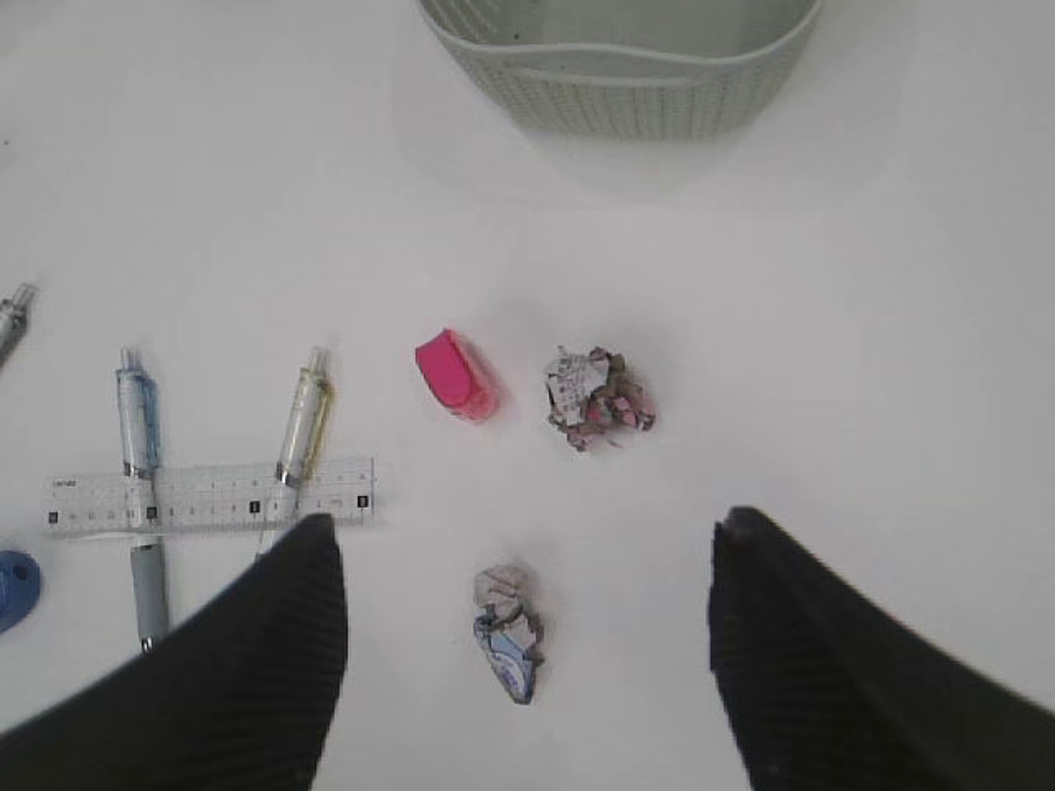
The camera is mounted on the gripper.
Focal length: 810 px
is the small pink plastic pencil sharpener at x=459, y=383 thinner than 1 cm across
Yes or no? no
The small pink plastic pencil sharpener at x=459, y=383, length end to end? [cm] 4.0 cm
